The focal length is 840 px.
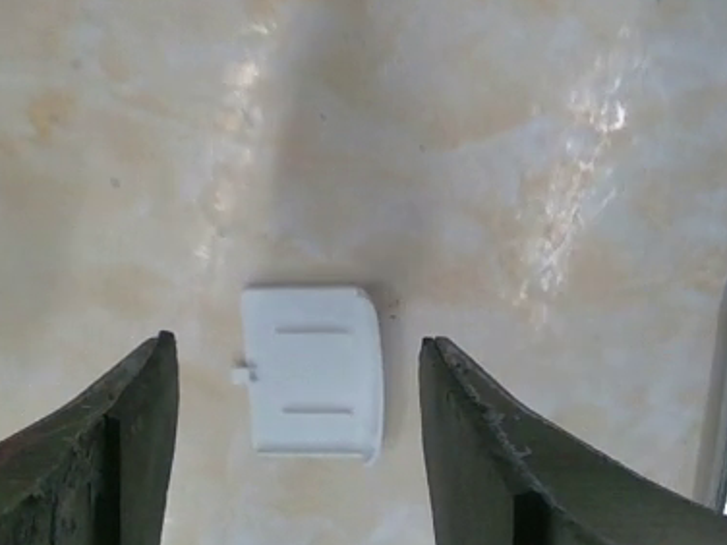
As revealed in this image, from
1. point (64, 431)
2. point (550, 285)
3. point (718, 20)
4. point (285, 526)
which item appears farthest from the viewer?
point (285, 526)

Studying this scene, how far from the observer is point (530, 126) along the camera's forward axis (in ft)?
0.645

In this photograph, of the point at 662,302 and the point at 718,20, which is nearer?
the point at 718,20

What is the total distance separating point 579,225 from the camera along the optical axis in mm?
205

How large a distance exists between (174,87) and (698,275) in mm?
135

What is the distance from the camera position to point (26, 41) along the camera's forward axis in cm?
19.3

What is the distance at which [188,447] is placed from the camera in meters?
0.232

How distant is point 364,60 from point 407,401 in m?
0.090

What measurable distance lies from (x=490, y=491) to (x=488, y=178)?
12.0cm

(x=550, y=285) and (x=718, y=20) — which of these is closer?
(x=718, y=20)

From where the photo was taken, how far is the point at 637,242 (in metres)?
0.206

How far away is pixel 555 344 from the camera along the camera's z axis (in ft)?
0.711

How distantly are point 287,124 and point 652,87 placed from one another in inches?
3.33

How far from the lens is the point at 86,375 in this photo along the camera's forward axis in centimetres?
22.6

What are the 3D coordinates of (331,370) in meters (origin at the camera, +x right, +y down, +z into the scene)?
(-0.009, 0.025, 0.222)

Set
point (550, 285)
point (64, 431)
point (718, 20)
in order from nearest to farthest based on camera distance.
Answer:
point (64, 431), point (718, 20), point (550, 285)

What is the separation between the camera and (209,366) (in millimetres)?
223

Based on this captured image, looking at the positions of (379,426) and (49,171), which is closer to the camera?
(49,171)

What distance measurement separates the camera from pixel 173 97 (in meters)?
0.197

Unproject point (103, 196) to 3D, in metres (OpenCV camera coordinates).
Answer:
(-0.066, -0.019, 0.207)

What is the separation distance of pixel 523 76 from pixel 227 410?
0.116 m

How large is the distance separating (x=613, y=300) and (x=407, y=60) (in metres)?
0.079

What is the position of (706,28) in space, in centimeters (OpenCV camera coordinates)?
(7.6, -5.5, 18.7)
